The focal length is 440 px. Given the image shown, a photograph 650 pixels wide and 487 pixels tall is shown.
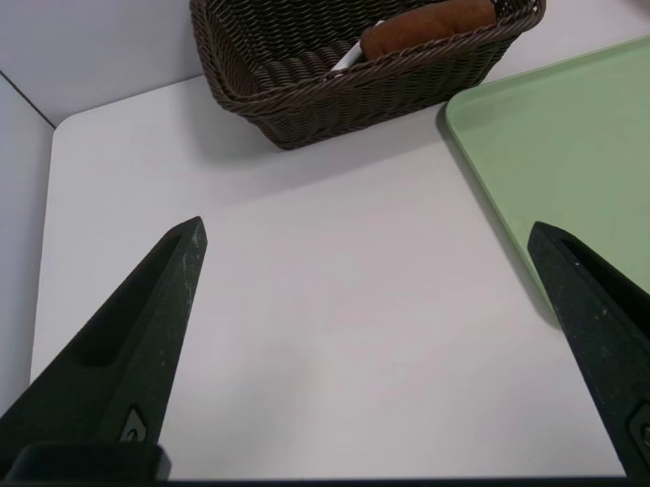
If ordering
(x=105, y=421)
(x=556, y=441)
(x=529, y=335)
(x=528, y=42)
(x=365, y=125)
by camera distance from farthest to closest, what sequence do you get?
(x=528, y=42) → (x=365, y=125) → (x=529, y=335) → (x=556, y=441) → (x=105, y=421)

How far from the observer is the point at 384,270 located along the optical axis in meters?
0.371

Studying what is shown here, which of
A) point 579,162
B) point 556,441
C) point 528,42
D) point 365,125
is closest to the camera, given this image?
point 556,441

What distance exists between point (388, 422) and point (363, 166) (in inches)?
9.29

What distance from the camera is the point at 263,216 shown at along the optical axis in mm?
418

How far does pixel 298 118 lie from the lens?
1.301 ft

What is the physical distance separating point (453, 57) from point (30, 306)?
1.483 ft

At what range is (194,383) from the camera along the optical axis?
35.0 centimetres

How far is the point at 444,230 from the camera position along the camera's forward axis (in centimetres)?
38.1

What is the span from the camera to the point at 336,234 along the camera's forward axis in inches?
15.60

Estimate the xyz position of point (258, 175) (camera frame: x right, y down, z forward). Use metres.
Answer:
(-0.067, -0.069, 0.445)

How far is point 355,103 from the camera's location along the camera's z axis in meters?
0.403

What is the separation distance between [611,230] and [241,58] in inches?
15.68

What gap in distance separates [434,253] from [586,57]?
0.895 feet

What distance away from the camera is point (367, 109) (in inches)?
16.68

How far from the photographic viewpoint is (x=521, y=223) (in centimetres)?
36.9

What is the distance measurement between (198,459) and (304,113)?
0.961 feet

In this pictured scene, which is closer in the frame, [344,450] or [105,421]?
[105,421]

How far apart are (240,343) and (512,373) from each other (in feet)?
0.695

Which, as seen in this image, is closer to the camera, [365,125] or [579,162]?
[579,162]

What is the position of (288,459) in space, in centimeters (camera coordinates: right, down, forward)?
(-2.6, 15.5, 31.0)

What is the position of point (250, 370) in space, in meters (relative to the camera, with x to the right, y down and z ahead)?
(-0.059, 0.101, 0.347)

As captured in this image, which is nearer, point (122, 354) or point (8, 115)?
point (122, 354)
